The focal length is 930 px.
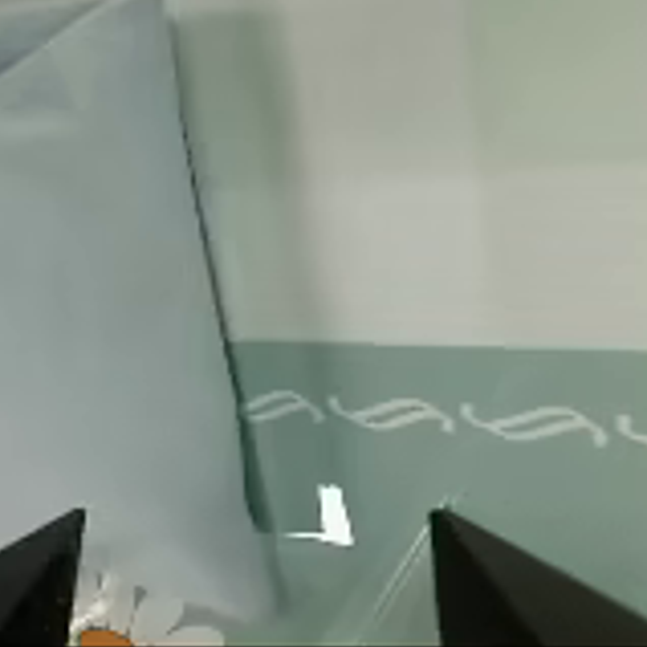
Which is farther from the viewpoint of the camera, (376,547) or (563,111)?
(376,547)

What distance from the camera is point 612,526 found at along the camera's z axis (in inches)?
8.38

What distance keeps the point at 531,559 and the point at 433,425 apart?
0.192 ft

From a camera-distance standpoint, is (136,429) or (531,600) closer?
(531,600)

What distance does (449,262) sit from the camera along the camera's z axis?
0.206m

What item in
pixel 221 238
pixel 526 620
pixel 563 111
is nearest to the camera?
pixel 526 620

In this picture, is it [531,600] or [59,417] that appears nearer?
[531,600]

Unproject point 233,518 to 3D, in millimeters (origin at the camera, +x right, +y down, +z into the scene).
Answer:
(-25, 56, 262)

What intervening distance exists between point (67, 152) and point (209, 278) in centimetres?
4.8

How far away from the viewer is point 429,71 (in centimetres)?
19.3

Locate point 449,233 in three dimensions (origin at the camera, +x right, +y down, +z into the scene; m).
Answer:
(0.027, -0.019, 0.204)

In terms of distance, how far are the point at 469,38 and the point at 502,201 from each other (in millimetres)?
33

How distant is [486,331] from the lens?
209 mm

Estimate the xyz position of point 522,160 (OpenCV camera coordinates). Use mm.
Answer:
(40, -32, 191)

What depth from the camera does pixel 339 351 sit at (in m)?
0.227

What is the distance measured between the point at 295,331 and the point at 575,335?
6.7 cm

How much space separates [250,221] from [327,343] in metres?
0.035

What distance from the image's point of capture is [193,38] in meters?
0.212

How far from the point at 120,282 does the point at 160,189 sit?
0.095 feet

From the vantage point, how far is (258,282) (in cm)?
22.9

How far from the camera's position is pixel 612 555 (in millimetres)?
216

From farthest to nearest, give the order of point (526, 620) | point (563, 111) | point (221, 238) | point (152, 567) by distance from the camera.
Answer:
1. point (152, 567)
2. point (221, 238)
3. point (563, 111)
4. point (526, 620)

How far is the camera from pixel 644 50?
0.176 m
